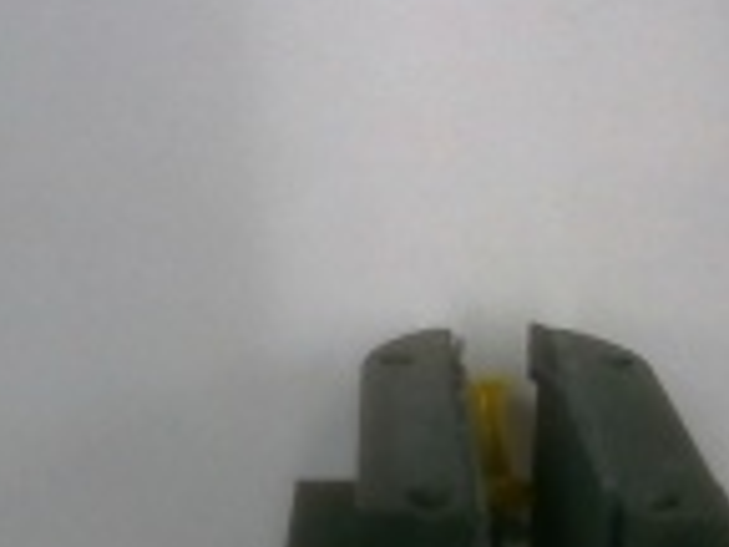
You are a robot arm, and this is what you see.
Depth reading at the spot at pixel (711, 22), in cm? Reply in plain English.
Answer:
11.7 centimeters.
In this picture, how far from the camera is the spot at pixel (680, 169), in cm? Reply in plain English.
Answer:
11.5 centimeters, roughly.
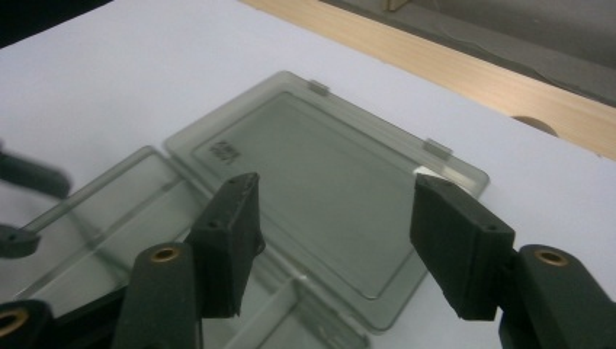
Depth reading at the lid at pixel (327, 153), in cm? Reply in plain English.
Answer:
26.5 centimeters.
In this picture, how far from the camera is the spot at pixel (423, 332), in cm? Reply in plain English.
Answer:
18.2 centimeters, roughly.
